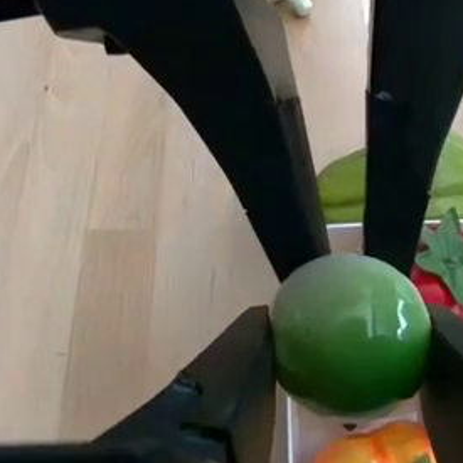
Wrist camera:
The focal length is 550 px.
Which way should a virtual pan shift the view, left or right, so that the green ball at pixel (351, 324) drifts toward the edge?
left
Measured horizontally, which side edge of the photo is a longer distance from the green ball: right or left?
left
